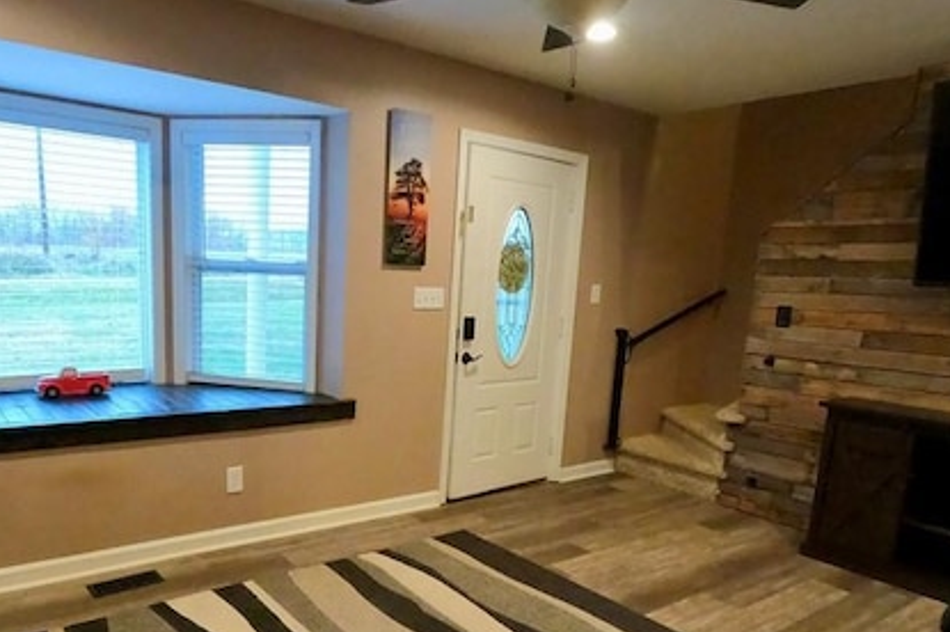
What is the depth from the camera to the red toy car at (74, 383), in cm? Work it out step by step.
Edge pixels: (35, 384), (112, 381)
Actual size parallel to the image plane ≈ 35.4 cm
Size in pixels = √((112 - 35)² + (384 - 381)²) = 77 px
Focal length ≈ 690 px
Depth = focal length · actual size / size in pixels = 690 · 35.4 / 77 = 317.2 cm
